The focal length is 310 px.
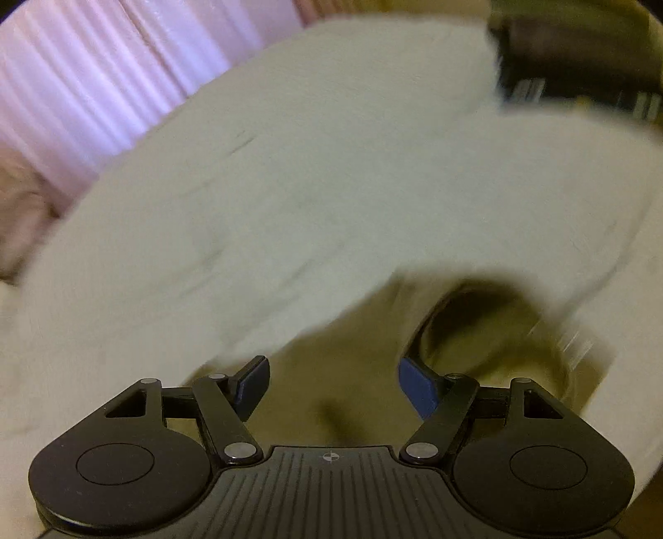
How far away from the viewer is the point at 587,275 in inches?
6.93

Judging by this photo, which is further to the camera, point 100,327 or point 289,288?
point 100,327

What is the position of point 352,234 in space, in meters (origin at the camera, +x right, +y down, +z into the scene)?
(0.018, -0.050, 0.297)

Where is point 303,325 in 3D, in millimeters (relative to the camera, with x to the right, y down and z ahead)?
(-25, 33, 256)

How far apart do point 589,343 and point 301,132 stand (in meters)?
0.46

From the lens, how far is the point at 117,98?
101.0 cm

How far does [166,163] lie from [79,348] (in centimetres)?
45.0

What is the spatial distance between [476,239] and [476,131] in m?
0.18

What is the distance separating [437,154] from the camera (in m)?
0.32

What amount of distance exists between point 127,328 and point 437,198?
0.42 metres

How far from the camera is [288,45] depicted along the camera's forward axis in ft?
2.67

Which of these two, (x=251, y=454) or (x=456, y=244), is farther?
(x=456, y=244)

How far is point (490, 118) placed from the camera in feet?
1.04

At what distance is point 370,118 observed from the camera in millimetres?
402

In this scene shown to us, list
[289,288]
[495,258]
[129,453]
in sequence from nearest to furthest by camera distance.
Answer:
[129,453], [495,258], [289,288]

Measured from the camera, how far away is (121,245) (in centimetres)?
48.7

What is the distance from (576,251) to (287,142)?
41.3cm

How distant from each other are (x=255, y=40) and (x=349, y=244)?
1.60m

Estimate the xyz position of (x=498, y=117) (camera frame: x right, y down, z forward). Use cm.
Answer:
(21.2, -21.7, 31.4)

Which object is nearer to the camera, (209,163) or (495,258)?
(495,258)

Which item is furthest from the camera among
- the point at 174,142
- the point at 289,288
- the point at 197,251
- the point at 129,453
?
the point at 174,142

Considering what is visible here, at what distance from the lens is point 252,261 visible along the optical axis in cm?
32.7

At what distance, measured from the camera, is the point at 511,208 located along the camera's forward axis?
240 mm
